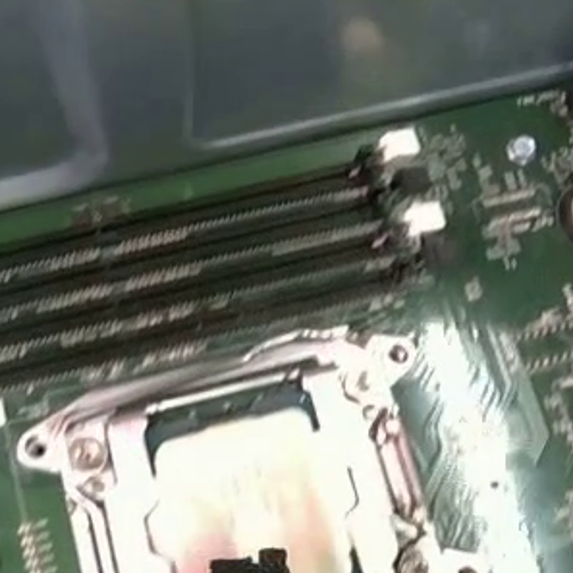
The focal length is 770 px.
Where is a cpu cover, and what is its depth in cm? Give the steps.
Position in the image: (396, 479)
Endpoints: (80, 564), (415, 466)
Apparent size = √((415 - 80)² + (564 - 466)²) = 349 px
Physical size ≈ 8.3 cm
Distance = focal length · physical size / apparent size = 770 · 8.3 / 349 = 18.3 cm
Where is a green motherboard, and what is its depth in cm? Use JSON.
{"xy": [560, 381], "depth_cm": 19.7}
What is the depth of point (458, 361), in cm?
19.8
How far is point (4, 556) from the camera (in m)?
0.182
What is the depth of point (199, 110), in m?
0.185
